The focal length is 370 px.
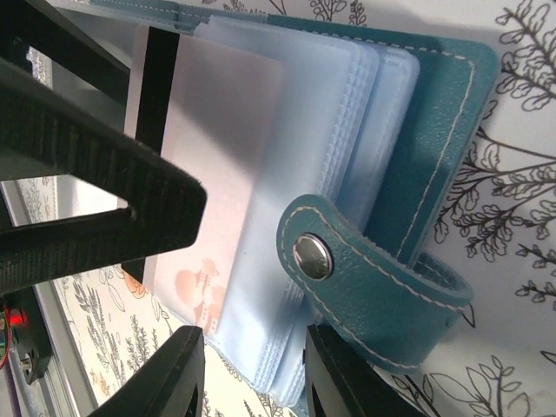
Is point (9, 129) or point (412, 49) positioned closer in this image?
point (9, 129)

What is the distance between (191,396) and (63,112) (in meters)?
0.063

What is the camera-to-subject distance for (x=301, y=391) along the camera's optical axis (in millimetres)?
102

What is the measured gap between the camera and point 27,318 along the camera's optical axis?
0.289 metres

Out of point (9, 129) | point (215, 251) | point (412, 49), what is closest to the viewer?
point (9, 129)

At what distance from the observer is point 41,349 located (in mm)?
279

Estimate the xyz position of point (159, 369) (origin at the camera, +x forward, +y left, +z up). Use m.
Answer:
(0.067, 0.022, -0.030)

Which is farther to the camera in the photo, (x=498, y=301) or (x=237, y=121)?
(x=237, y=121)

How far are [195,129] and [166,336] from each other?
0.337ft

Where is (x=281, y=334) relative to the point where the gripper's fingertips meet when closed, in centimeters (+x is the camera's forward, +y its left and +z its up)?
(0.4, -0.6, 0.1)

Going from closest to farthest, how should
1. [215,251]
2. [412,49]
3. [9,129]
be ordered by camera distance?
[9,129] → [412,49] → [215,251]

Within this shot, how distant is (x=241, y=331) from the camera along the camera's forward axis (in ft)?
0.357

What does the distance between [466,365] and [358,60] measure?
0.222 feet

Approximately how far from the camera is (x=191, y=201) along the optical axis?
7.8cm

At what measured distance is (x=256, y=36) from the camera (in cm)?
9.1

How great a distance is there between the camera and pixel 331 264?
0.077 metres

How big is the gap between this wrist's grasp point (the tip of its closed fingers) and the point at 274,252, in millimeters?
24

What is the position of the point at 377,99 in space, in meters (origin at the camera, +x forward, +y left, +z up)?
(0.077, -0.020, 0.022)

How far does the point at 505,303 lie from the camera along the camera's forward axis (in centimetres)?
7.5

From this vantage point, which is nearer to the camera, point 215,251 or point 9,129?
point 9,129

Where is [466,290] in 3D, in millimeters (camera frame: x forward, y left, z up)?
(75, -37, -16)

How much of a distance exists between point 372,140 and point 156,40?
0.072 m

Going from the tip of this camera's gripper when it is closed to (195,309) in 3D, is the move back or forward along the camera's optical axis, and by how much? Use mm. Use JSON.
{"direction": "forward", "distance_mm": 26}

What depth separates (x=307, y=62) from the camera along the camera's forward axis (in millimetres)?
83

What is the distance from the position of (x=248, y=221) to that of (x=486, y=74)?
0.203 ft

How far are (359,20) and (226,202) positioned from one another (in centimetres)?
5.6

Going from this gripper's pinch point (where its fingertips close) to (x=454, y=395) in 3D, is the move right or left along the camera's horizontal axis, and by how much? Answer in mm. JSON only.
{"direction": "right", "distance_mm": 43}
